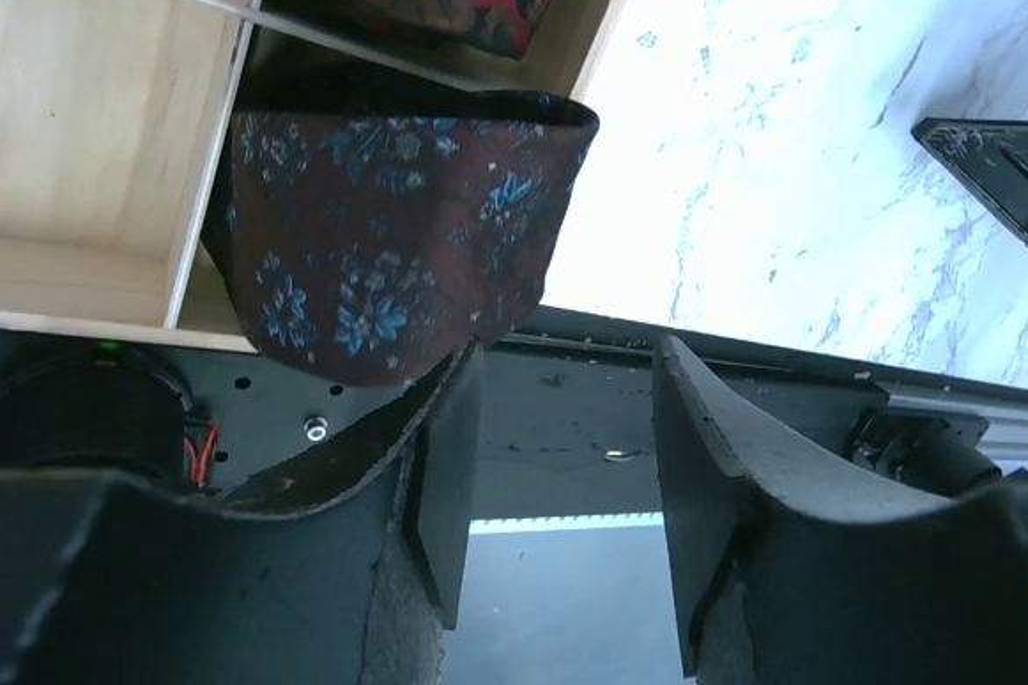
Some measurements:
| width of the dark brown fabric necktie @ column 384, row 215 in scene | 0.11 metres |
